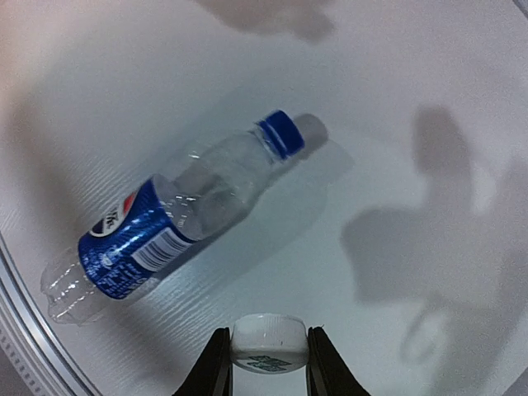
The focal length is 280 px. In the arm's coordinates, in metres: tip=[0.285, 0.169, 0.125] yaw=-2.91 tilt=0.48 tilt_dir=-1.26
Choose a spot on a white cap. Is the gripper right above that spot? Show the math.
White cap: pixel (268, 341)
Where the gripper would land: (268, 342)
Gap right in the picture: about 0.000 m
Gap up in the picture: about 0.006 m
Picture right, in the arm's axes = (cos(yaw), sin(yaw)) = (cos(-2.91), sin(-2.91)) = (-0.973, -0.230)
Picture up, in the arm's axes = (-sin(yaw), cos(yaw)) = (0.230, -0.973)
Move = gap right * picture right + gap up * picture up = 0.000 * (-0.973, -0.230) + 0.006 * (0.230, -0.973) = (0.001, -0.006) m
Goal = tip + move = (0.285, 0.169) + (0.001, -0.006) = (0.286, 0.163) m
Length of the move = sqrt(0.001^2 + (-0.006)^2) = 0.006 m
Lined up (within 0.02 m)? 0.006 < 0.02, so yes
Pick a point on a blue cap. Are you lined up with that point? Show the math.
Blue cap: pixel (277, 125)
Where the gripper would land: (268, 342)
Gap right in the picture: about 0.004 m
Gap up in the picture: about 0.101 m
Picture right, in the arm's axes = (cos(yaw), sin(yaw)) = (cos(-2.91), sin(-2.91)) = (-0.973, -0.230)
Picture up, in the arm's axes = (-sin(yaw), cos(yaw)) = (0.230, -0.973)
Move = gap right * picture right + gap up * picture up = 0.004 * (-0.973, -0.230) + 0.101 * (0.230, -0.973) = (0.019, -0.099) m
Goal = tip + move = (0.285, 0.169) + (0.019, -0.099) = (0.304, 0.070) m
Length of the move = sqrt(0.019^2 + (-0.099)^2) = 0.101 m
Lined up (within 0.02 m)? 0.101 >= 0.02, so no
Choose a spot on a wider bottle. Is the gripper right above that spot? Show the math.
Wider bottle: pixel (169, 214)
Where the gripper would land: (268, 342)
Gap right in the picture: about -0.059 m
Gap up in the picture: about 0.047 m
Picture right, in the arm's axes = (cos(yaw), sin(yaw)) = (cos(-2.91), sin(-2.91)) = (-0.973, -0.230)
Picture up, in the arm's axes = (-sin(yaw), cos(yaw)) = (0.230, -0.973)
Move = gap right * picture right + gap up * picture up = -0.059 * (-0.973, -0.230) + 0.047 * (0.230, -0.973) = (0.068, -0.032) m
Goal = tip + move = (0.285, 0.169) + (0.068, -0.032) = (0.353, 0.137) m
Length of the move = sqrt(0.068^2 + (-0.032)^2) = 0.075 m
Lined up (within 0.02 m)? 0.075 >= 0.02, so no
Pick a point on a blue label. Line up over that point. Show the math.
Blue label: pixel (136, 239)
Where the gripper would land: (268, 342)
Gap right in the picture: about -0.082 m
Gap up in the picture: about 0.032 m
Picture right, in the arm's axes = (cos(yaw), sin(yaw)) = (cos(-2.91), sin(-2.91)) = (-0.973, -0.230)
Picture up, in the arm's axes = (-sin(yaw), cos(yaw)) = (0.230, -0.973)
Move = gap right * picture right + gap up * picture up = -0.082 * (-0.973, -0.230) + 0.032 * (0.230, -0.973) = (0.087, -0.012) m
Goal = tip + move = (0.285, 0.169) + (0.087, -0.012) = (0.372, 0.157) m
Length of the move = sqrt(0.087^2 + (-0.012)^2) = 0.088 m
Already lined up (within 0.02 m)? 0.088 >= 0.02, so no
